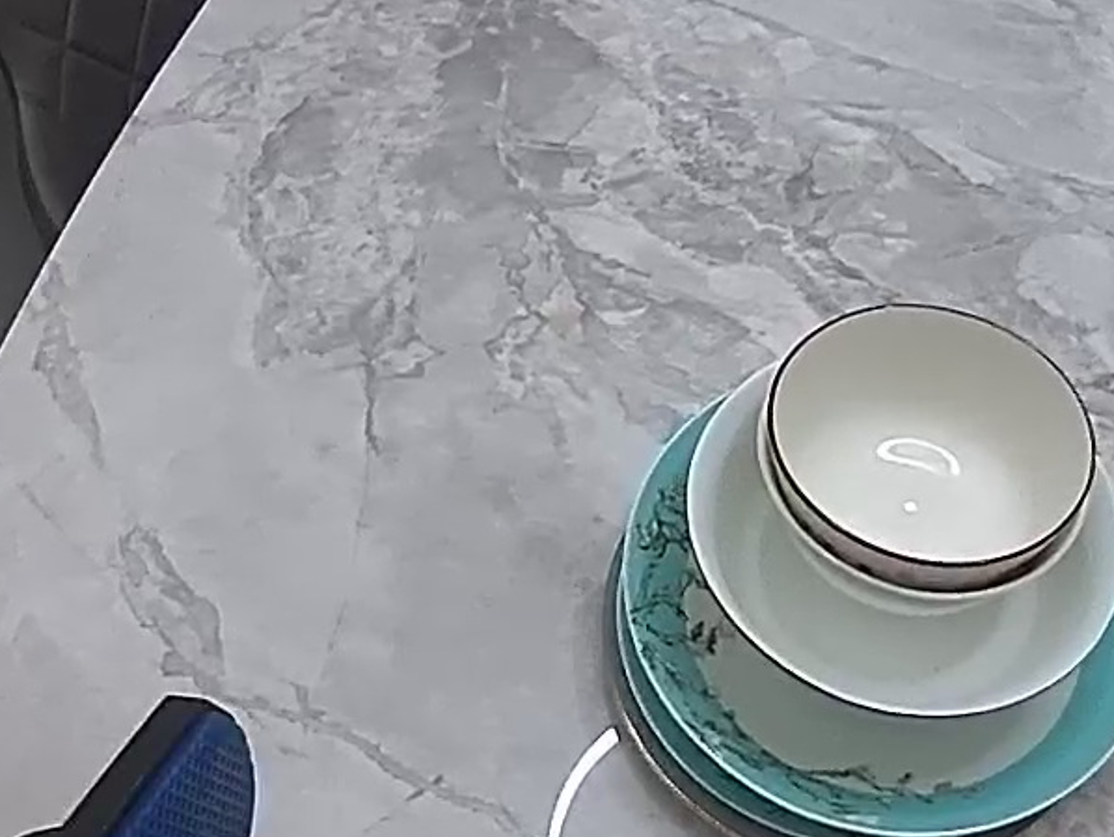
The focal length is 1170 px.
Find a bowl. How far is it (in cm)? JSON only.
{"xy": [930, 450], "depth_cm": 40.8}
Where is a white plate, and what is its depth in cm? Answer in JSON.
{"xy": [889, 653], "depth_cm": 38.1}
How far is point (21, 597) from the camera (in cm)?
44.1
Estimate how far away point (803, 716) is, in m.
0.39
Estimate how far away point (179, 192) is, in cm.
60.2
